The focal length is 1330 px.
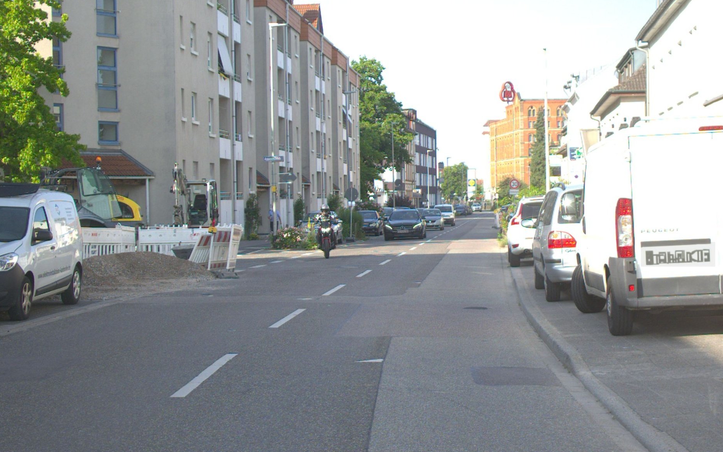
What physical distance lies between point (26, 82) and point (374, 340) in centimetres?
2841

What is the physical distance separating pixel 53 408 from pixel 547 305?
34.2 ft

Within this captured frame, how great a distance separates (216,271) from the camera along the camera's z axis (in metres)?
28.4

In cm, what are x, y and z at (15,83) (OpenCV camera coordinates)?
(-1066, -437, 4091)

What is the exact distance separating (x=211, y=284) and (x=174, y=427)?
16.4 m

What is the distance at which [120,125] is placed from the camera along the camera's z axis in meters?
50.8

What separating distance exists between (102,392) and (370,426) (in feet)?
8.71

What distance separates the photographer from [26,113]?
41.3 meters

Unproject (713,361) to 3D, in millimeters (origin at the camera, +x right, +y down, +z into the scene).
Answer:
(3232, 1232, 12214)

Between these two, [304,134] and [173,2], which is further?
[304,134]

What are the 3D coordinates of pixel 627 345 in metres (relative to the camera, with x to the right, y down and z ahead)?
(2.69, 1.21, 13.46)

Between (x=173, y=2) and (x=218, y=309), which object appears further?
(x=173, y=2)

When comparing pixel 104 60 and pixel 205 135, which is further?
pixel 205 135

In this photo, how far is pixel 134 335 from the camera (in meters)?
15.5

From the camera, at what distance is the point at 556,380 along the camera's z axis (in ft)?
38.6

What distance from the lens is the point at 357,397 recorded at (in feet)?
34.6

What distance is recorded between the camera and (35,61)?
40238mm

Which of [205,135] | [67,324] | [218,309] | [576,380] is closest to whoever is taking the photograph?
[576,380]

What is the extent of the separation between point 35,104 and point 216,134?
51.7ft

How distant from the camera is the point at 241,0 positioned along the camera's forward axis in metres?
60.6

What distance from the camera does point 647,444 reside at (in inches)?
346

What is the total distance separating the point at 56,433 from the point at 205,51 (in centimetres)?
4531

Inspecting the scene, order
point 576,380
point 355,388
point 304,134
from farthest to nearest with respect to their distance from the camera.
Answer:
point 304,134 → point 576,380 → point 355,388
